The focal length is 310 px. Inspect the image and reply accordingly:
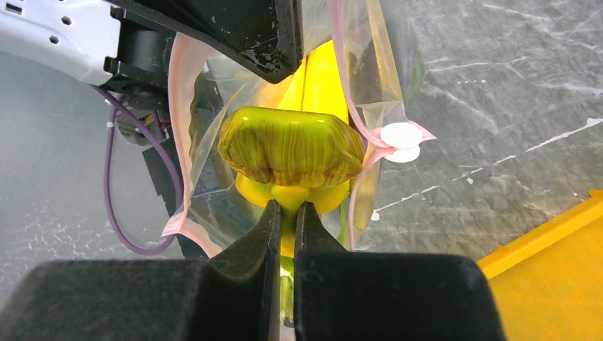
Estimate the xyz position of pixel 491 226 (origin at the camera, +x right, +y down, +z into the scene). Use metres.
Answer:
(0.223, 0.069, 0.372)

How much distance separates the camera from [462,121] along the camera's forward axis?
1.266 feet

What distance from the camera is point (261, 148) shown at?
0.10 meters

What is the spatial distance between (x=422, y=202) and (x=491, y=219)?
0.273ft

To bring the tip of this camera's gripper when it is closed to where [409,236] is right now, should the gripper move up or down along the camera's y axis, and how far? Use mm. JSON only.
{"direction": "down", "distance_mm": 65}

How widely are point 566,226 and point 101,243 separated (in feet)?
1.81

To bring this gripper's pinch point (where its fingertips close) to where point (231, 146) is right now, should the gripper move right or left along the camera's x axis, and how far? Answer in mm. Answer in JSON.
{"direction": "left", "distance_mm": 19}

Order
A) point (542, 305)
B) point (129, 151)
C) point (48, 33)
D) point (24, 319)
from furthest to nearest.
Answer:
point (129, 151), point (542, 305), point (48, 33), point (24, 319)

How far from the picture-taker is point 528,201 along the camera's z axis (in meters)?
0.37

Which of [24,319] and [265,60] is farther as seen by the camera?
[265,60]

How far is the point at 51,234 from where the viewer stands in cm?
42.2

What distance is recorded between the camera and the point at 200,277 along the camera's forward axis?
3.3 cm

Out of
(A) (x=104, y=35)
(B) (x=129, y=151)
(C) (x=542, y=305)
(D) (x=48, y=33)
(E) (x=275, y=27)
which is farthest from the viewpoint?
(B) (x=129, y=151)

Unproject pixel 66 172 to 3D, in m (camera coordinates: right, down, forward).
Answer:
(-0.337, 0.004, 0.427)

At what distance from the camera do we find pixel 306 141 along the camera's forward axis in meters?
0.10

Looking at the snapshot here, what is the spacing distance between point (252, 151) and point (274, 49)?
0.111ft

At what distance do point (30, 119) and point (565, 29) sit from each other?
73.3 centimetres

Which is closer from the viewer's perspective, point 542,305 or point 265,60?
point 265,60

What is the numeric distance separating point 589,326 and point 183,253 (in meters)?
0.49

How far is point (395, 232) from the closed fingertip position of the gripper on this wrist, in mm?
266

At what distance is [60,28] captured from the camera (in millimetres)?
240

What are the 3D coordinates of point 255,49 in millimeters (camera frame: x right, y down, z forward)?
(-17, -39, 99)

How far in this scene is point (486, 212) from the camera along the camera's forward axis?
37.4 centimetres

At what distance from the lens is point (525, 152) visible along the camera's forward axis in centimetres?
37.6

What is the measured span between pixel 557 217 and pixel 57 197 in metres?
0.64

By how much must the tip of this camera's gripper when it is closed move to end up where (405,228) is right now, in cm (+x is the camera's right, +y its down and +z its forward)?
(12.8, 5.5, 23.2)

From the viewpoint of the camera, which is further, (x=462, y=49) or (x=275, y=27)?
(x=462, y=49)
